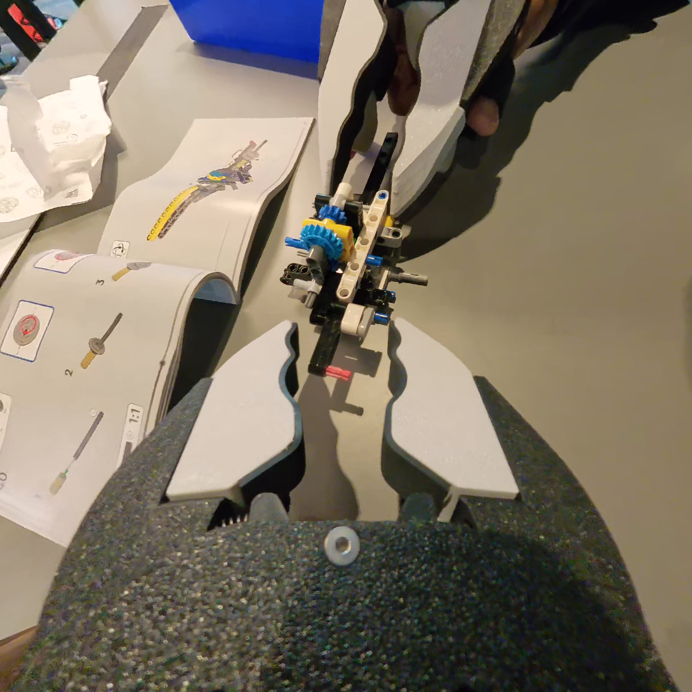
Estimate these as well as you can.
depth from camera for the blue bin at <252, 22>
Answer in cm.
29.7
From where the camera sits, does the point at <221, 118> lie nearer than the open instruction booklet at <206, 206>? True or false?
false
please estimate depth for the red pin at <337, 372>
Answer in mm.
136
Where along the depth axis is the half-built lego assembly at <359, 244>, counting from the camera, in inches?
6.0
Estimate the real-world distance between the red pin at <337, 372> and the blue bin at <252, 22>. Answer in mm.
386
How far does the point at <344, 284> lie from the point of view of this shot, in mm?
144
